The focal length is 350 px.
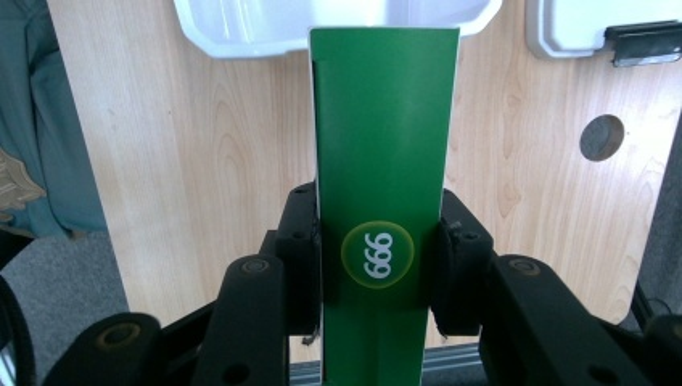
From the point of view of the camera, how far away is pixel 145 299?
1.219 ft

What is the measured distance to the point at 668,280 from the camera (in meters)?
1.23

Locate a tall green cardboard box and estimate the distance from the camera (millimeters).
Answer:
(383, 121), 78 millimeters

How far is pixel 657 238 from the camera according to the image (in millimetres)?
1161

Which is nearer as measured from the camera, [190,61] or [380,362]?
[380,362]

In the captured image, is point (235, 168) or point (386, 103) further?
point (235, 168)

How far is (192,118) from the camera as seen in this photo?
12.56 inches

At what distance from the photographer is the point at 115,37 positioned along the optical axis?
0.29m

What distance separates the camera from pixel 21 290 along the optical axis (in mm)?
1068

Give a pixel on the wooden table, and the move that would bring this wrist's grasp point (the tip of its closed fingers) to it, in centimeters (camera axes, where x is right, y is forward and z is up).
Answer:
(224, 145), offset (-11.8, 21.7, 5.1)

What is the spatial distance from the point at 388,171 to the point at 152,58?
30.1 cm

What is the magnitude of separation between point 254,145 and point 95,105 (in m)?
0.14

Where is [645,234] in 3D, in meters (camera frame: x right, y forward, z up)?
(0.359, 0.408, -0.049)

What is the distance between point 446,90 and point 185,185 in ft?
1.03

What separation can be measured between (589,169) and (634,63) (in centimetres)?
11.3

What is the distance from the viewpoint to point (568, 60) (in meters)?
0.34

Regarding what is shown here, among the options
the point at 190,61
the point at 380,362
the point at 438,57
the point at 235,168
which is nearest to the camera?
the point at 438,57

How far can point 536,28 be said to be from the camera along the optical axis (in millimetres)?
310

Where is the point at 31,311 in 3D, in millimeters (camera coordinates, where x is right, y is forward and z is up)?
(-971, 1092, -373)
